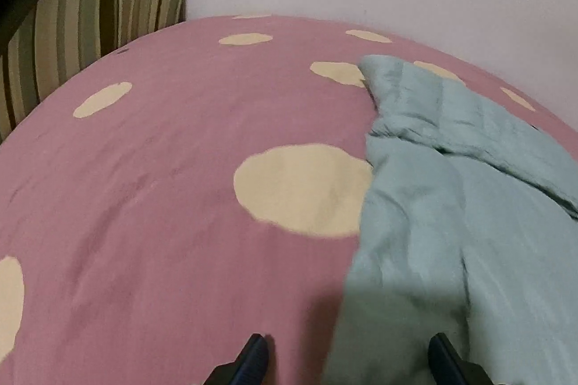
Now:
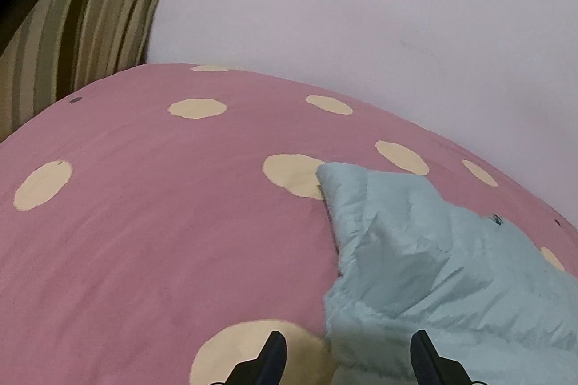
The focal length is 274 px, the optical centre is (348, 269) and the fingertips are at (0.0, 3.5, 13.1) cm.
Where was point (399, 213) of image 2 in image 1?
[432, 89]
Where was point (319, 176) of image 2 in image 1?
[360, 67]
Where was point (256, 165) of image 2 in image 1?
[303, 68]
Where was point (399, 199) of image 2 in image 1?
[433, 81]
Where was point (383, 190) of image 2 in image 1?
[418, 72]
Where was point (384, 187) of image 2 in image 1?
[418, 71]
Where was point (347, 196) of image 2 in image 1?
[385, 71]
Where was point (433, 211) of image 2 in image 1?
[464, 94]
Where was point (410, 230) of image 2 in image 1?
[443, 102]
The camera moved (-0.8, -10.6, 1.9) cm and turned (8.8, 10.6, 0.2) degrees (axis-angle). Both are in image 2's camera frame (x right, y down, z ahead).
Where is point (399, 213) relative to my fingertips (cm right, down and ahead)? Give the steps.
Match in image 1: (432, 89)
Lens distortion: too large to triangulate
Estimated depth: about 27.2 cm
Right of the camera: about 5.2 cm
Down from the camera: about -5.7 cm
From the fingertips = (right, down, depth) - fingertips = (5.2, -5.7, 27.2) - (0.0, 3.5, 13.1) = (5.2, -9.2, 14.1) cm
Between the fingers? no
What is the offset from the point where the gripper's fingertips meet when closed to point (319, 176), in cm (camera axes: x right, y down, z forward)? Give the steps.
Match in image 1: (360, 67)
Lens distortion: too large to triangulate
Estimated depth: about 29.0 cm
Right of the camera: about -3.2 cm
Down from the camera: about -10.2 cm
From the fingertips = (right, down, depth) - fingertips = (-3.2, -10.2, 29.0) - (0.0, 3.5, 13.1) = (-3.2, -13.7, 15.9) cm
Between the fingers? no
